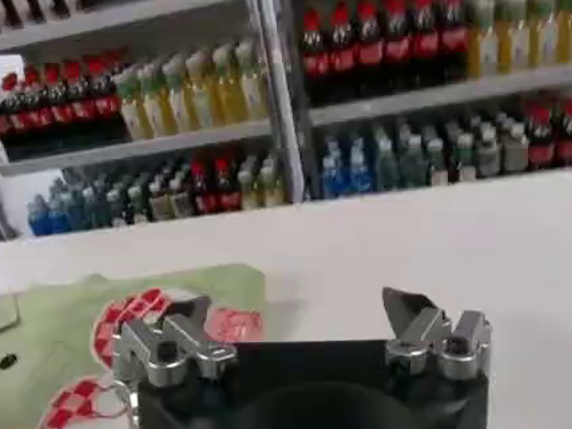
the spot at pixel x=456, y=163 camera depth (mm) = 1241
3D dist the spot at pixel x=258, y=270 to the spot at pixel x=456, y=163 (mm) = 981
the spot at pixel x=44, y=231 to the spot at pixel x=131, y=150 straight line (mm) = 449
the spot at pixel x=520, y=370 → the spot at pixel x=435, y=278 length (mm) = 110
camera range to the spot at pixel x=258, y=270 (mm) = 423
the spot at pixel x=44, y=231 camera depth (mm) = 1462
